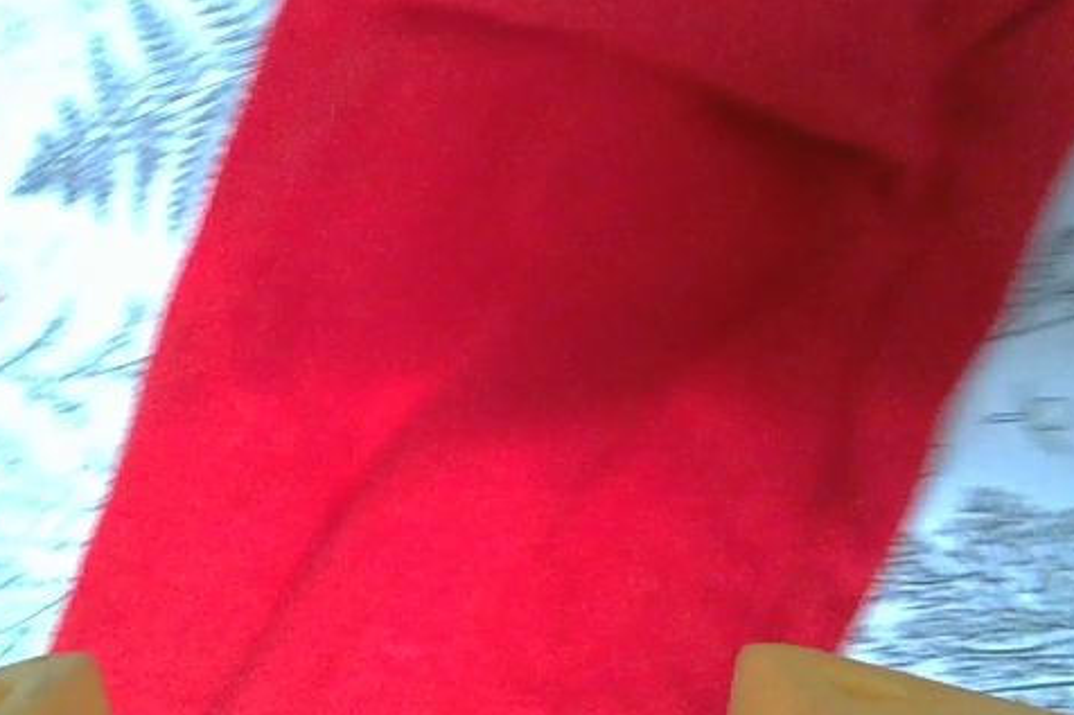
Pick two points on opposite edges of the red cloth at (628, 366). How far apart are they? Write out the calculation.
Physical size ≈ 16.0 cm
Opposite edges: (212, 210), (915, 474)
Size in the image = √((915 - 212)² + (474 - 210)²) = 751 px
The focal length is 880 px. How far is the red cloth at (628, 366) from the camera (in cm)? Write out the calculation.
Distance = focal length · physical size / size in the image = 880 · 16.0 / 751 = 18.7 cm
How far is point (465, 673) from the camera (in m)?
0.17
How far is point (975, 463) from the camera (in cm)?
15.4
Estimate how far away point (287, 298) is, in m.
0.20
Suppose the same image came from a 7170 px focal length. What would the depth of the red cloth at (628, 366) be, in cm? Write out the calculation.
Distance = focal length · physical size / size in the image = 7170 · 16.0 / 751 = 152.8 cm
